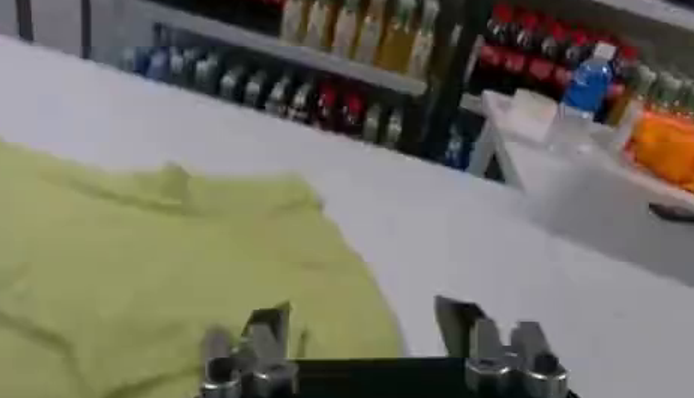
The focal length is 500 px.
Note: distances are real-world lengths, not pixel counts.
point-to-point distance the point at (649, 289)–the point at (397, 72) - 0.96 meters
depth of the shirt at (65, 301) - 0.34 meters
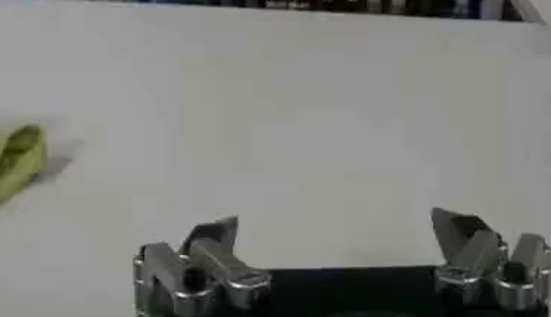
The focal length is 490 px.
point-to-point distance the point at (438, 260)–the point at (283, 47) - 0.35 meters
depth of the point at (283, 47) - 0.58 meters
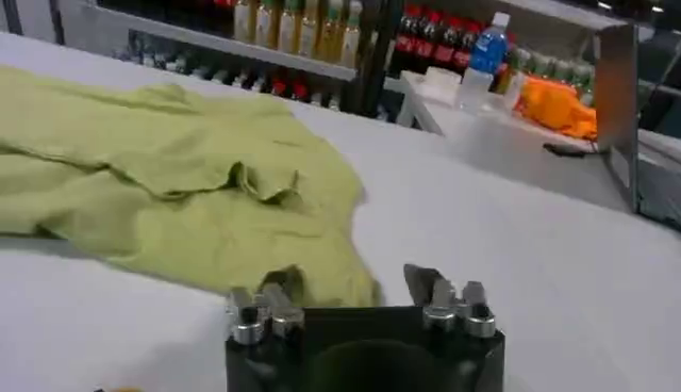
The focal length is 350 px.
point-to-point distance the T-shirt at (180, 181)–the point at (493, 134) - 0.60 meters
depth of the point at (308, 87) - 1.35 meters
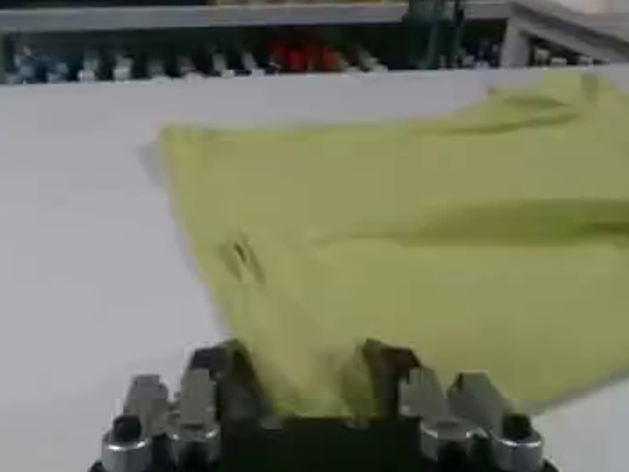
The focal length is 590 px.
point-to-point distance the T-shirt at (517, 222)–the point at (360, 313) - 0.12 meters
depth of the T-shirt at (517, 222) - 0.33 meters
